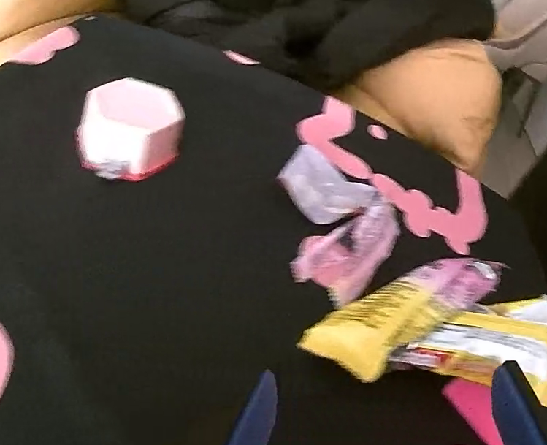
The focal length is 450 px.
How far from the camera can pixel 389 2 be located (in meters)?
0.505

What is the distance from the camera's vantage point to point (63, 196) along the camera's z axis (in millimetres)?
242

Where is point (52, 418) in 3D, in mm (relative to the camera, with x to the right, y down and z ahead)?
(-96, 75, 157)

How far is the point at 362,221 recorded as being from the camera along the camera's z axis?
0.302 meters

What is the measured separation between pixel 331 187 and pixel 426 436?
19.7cm

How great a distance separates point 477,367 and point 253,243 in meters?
0.148

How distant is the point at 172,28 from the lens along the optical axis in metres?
0.490

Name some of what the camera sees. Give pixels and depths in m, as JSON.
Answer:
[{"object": "crinkled yellow wrapper", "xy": [379, 329], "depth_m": 0.217}, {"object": "table", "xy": [94, 311], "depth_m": 0.201}]

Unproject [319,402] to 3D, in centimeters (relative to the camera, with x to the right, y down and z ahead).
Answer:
(2.0, 8.8, 20.8)

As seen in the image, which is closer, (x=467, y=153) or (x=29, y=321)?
(x=29, y=321)

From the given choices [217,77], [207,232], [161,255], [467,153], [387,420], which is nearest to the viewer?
[387,420]

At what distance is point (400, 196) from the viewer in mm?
384

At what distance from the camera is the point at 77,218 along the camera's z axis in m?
0.235

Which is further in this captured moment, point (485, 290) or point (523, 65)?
point (523, 65)

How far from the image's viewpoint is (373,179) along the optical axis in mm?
388

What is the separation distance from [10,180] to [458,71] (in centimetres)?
47.4

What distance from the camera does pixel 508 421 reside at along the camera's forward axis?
8.5cm

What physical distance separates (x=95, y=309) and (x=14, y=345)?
45mm
